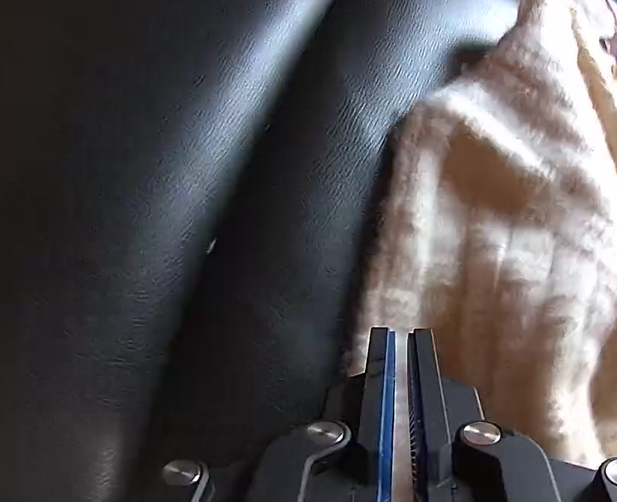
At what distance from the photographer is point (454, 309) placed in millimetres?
155

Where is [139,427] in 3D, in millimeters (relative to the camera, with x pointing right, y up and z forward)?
(-55, -55, 133)

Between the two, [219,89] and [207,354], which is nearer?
[207,354]

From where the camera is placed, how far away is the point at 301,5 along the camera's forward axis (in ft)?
0.726

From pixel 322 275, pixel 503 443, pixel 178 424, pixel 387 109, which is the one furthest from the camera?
pixel 387 109

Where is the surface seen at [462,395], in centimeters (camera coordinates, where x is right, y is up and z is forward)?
(3.3, -3.3, 9.5)

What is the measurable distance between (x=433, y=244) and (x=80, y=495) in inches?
6.00

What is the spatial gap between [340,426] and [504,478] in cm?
3.2

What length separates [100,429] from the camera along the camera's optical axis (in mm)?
126

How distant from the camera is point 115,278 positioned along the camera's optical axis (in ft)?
0.472

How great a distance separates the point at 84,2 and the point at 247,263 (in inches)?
5.60

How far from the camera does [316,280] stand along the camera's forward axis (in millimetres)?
170

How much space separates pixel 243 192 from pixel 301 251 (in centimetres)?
3.2

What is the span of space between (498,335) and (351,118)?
0.372 ft

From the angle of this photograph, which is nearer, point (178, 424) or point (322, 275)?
point (178, 424)

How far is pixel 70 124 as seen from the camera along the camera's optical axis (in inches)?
6.05

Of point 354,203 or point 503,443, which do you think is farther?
point 354,203

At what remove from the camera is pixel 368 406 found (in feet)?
0.299

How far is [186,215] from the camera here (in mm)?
161

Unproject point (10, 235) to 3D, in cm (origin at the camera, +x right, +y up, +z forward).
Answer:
(-10.2, 0.3, 13.3)

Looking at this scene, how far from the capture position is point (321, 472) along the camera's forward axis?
7.7cm

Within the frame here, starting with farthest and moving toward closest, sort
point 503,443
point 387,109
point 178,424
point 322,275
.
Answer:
1. point 387,109
2. point 322,275
3. point 178,424
4. point 503,443

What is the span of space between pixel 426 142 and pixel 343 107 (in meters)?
0.041
